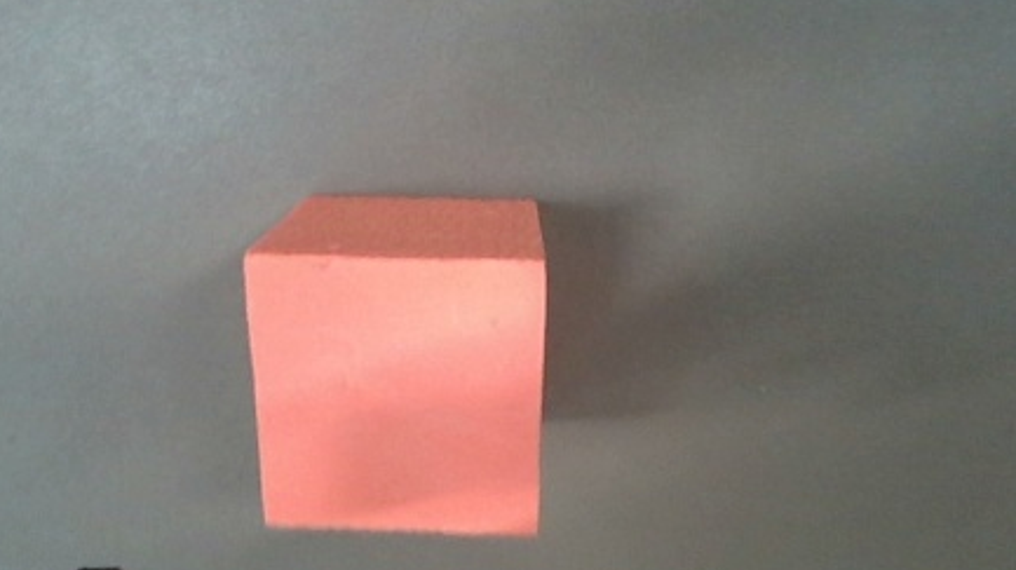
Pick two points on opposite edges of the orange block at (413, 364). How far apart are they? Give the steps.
True size ≈ 5.9 cm
Endpoints: (251, 359), (542, 369)
Apparent size = √((542 - 251)² + (369 - 359)²) = 291 px
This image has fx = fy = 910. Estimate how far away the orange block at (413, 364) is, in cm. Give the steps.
Distance from the camera = focal length · true size / apparent size = 910 · 5.9 / 291 = 18.5 cm
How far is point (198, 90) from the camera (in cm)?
23.1
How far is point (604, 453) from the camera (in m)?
0.250
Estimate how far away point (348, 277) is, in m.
0.181
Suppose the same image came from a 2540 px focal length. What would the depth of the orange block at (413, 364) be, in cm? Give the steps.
Distance from the camera = focal length · true size / apparent size = 2540 · 5.9 / 291 = 51.5 cm
